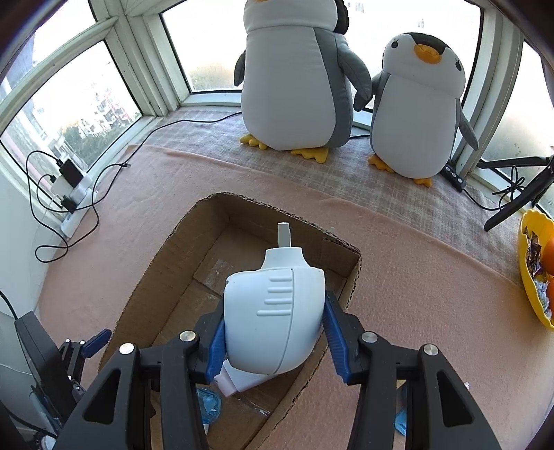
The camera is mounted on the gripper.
Now determine: the point at x=108, y=161 or the box near x=166, y=249, which is farther from the camera? -> The point at x=108, y=161
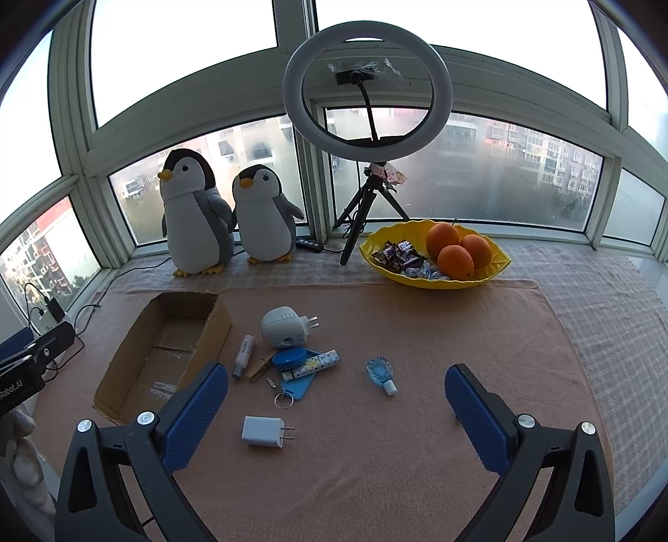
Now determine: the white charger near x=265, y=432 or the small white bottle near x=244, y=357, which is farther from the camera? -> The small white bottle
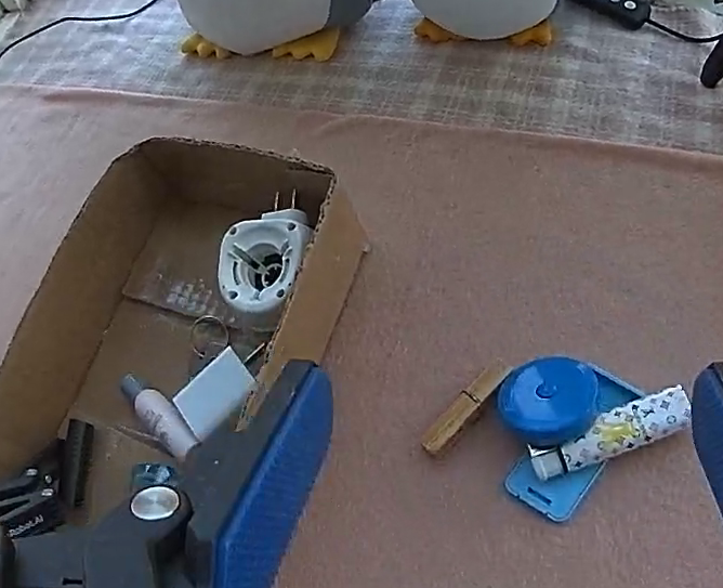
Now determine: the point at x=600, y=46 or the pink blanket near x=615, y=528, which is farther from the camera? -> The point at x=600, y=46
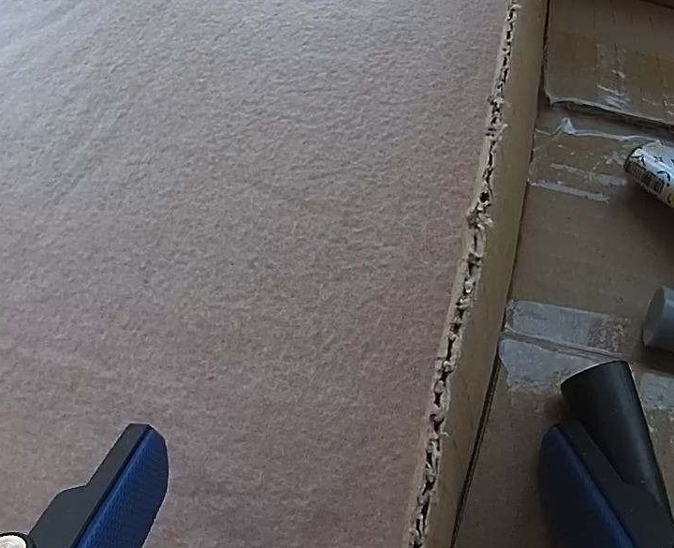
Now determine: the pink desk near x=128, y=170 or the point at x=133, y=43, which is farther from the camera? -> The point at x=133, y=43
